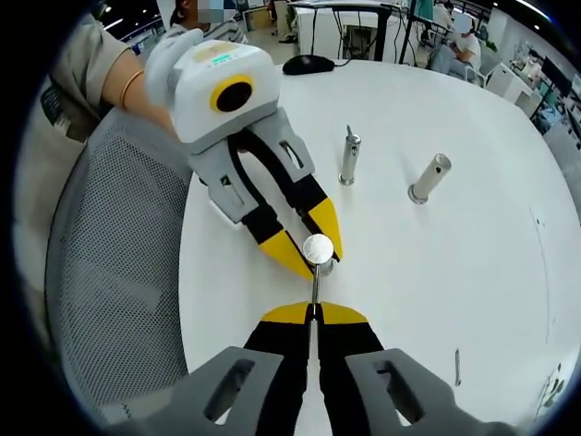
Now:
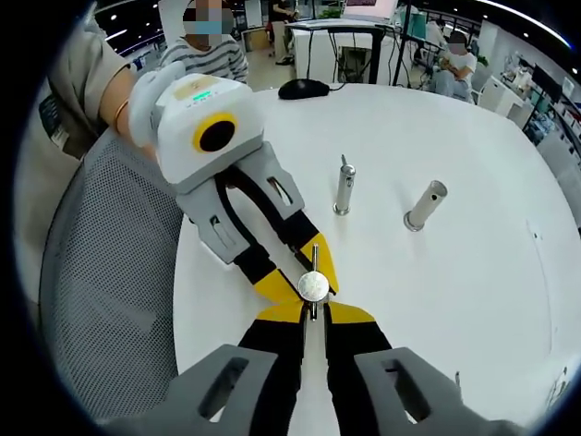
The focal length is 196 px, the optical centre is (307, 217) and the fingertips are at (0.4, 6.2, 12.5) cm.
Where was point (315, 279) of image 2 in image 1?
[320, 242]
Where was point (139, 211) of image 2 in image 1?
[143, 187]
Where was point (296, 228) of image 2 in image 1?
[305, 192]
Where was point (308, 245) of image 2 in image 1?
[316, 209]
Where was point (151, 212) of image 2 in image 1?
[155, 189]
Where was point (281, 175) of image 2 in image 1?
[293, 139]
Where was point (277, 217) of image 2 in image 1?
[287, 180]
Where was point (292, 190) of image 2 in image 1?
[303, 155]
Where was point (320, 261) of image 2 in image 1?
[326, 227]
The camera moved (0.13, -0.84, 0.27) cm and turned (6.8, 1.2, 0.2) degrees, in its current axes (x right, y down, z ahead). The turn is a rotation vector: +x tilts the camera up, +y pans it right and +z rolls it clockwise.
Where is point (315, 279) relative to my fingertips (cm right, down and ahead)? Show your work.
In image 1: (320, 242)
Lens distortion: too large to triangulate
Depth by eye ≈ 12.1 cm
Right of the camera ≈ 0.5 cm
Down from the camera ≈ 4.0 cm
Offset = (right, down, depth) - fingertips = (0.5, 4.0, 12.1) - (0.4, 6.2, 12.5) = (0.1, -2.2, -0.4) cm
If I closed now, would that point be between the fingertips? no
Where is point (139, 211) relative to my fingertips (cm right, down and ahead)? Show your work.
In image 1: (143, 187)
Lens distortion: too large to triangulate
Depth by eye ≈ 17.6 cm
Right of the camera ≈ -21.0 cm
Down from the camera ≈ -0.8 cm
Offset = (right, down, depth) - fingertips = (-21.0, -0.8, 17.6) - (0.4, 6.2, 12.5) = (-21.4, -7.0, 5.1) cm
If I closed now, would that point be between the fingertips? no
